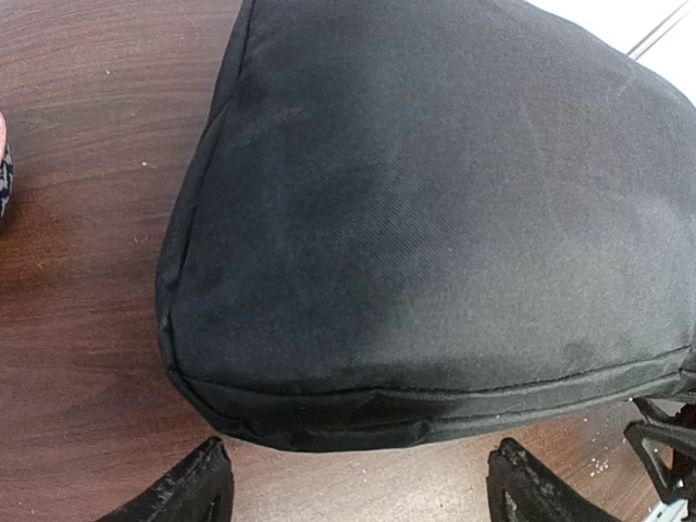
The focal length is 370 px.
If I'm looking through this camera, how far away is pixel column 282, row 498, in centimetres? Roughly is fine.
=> 17
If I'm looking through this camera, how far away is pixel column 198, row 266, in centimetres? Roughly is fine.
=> 10
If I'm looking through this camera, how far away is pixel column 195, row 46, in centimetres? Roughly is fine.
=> 25
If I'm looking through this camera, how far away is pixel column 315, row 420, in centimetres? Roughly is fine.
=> 10
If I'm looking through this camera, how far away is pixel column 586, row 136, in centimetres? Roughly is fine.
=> 12
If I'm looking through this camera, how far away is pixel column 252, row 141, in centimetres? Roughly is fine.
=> 10
